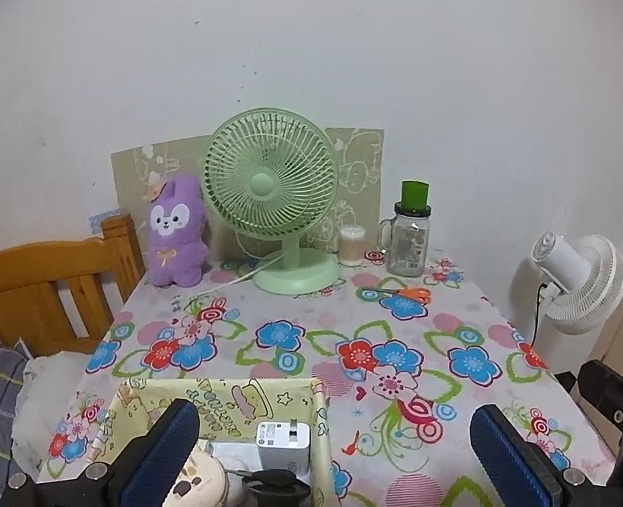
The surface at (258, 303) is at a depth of 558 millimetres.
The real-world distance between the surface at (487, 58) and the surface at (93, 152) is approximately 906 millimetres.
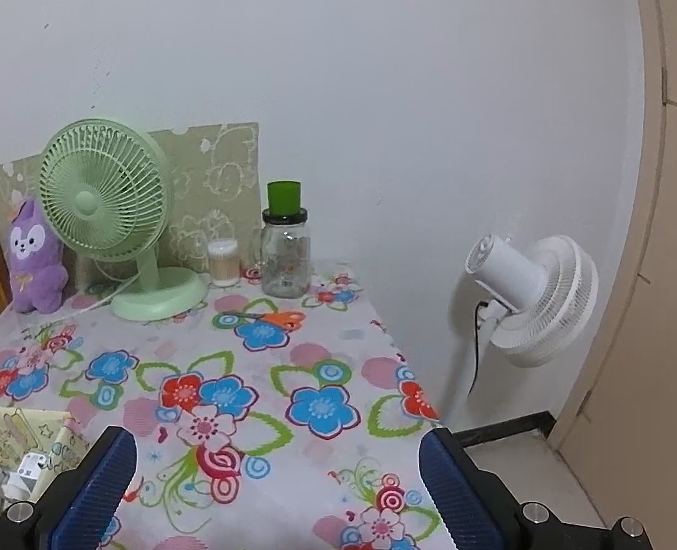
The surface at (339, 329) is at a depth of 550 millimetres.
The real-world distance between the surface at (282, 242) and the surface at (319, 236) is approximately 171 millimetres.
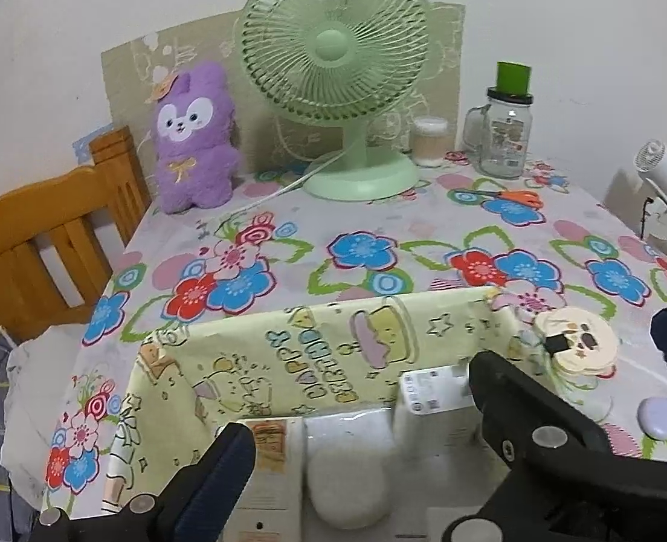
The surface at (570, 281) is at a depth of 322 millimetres.
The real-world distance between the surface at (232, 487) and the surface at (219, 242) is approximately 376 millimetres.
